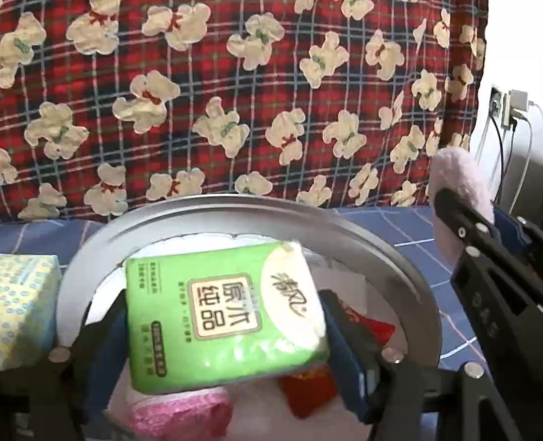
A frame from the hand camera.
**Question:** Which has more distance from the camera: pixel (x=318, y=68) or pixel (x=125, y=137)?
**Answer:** pixel (x=318, y=68)

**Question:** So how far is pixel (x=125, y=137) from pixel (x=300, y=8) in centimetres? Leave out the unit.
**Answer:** 27.5

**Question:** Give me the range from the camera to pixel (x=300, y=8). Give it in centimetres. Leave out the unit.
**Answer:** 31.9

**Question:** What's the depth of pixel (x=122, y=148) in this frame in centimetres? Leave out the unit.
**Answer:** 31.6

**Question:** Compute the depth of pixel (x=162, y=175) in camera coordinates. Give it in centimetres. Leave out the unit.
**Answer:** 36.3

